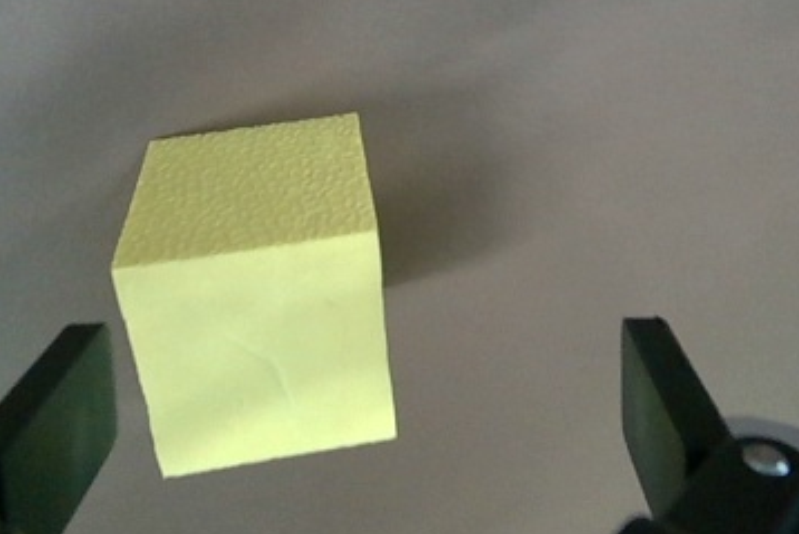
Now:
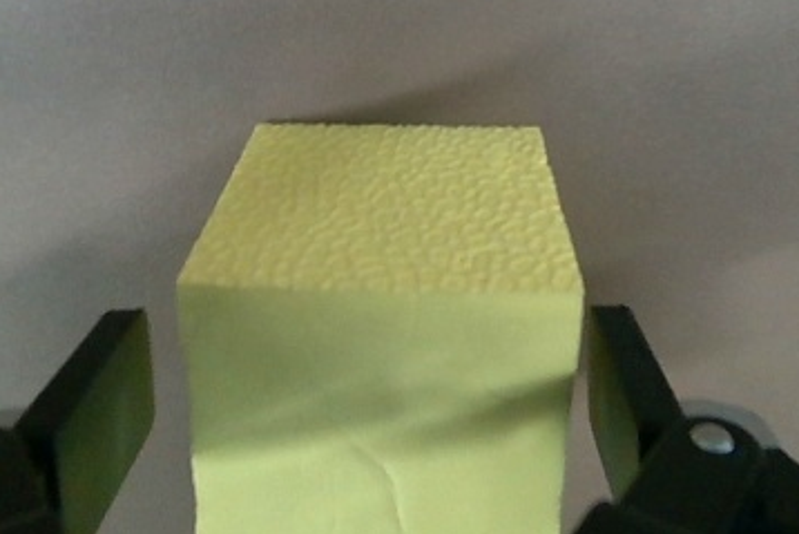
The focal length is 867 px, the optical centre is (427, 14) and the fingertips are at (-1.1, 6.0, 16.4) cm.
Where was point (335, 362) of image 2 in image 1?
[226, 301]
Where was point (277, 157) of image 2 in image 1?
[168, 165]
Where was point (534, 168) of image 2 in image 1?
[351, 146]
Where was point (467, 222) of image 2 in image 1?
[304, 194]
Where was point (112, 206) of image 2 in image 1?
[50, 219]
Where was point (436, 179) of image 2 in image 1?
[282, 165]
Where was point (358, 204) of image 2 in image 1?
[229, 192]
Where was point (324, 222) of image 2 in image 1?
[207, 209]
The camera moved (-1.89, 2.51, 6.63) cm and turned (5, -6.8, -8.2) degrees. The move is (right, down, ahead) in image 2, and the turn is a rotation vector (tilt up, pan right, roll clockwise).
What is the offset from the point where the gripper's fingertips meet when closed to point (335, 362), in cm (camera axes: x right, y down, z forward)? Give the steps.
In image 1: (226, 301)
Lens distortion: small
Corrected for the turn = (226, 301) rotated by (-5, 6.8, 8.2) degrees = (283, 355)
Disparity in x = 283 - 335 = -52 px
Pixels from centre = 283 - 427 = -144 px
Depth = (focal length * move right - pixels from centre * move ahead) / disparity = (867 * (-1.89) - (-144) * 6.63) / (-52) = (-1638.63 - (-954.72)) / (-52) = -683.91 / (-52) = 13.2 cm
Right of the camera = (x - centre x) * depth / focal length = (335 - 427) * 13.2 / 867 = -1.4 cm
Down from the camera = (y - centre y) * depth / focal length = (362 - 14) * 13.2 / 867 = 5.3 cm
Offset = (right, down, depth) - fingertips = (-1.4, 5.3, 13.2) - (-1.1, 6.0, 16.4) = (-0.3, -0.7, -3.2) cm
Between the fingers? maybe
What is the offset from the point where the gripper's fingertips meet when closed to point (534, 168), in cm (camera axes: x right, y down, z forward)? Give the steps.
In image 1: (351, 146)
Lens distortion: small
Corrected for the turn = (351, 146) rotated by (-5, 6.8, 8.2) degrees = (430, 219)
Disparity in x = 430 - 534 = -104 px
Pixels from centre = 430 - 427 = 3 px
Depth = (focal length * move right - pixels from centre * move ahead) / disparity = (867 * (-1.89) - 3 * 6.63) / (-104) = (-1638.63 - 19.89) / (-104) = -1658.52 / (-104) = 15.9 cm
Right of the camera = (x - centre x) * depth / focal length = (534 - 427) * 15.9 / 867 = 2.0 cm
Down from the camera = (y - centre y) * depth / focal length = (168 - 14) * 15.9 / 867 = 2.8 cm
Offset = (right, down, depth) - fingertips = (2.0, 2.8, 15.9) - (-1.1, 6.0, 16.4) = (3.1, -3.2, -0.5) cm
Between the fingers? no
